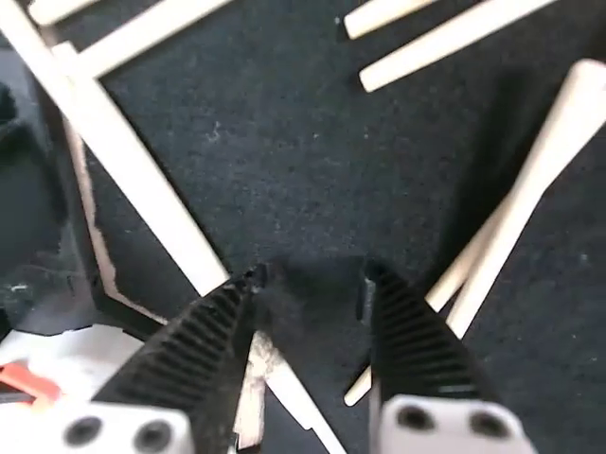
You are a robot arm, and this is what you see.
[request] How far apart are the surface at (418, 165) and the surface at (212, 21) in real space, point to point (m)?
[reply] 0.057 m.
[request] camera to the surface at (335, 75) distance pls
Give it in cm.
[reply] 9.6 cm.
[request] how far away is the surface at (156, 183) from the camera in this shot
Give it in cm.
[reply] 11.7 cm.
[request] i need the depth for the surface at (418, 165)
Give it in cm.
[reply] 10.6 cm.
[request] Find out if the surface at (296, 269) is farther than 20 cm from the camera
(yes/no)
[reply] No.
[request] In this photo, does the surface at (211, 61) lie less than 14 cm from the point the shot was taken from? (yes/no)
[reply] Yes.
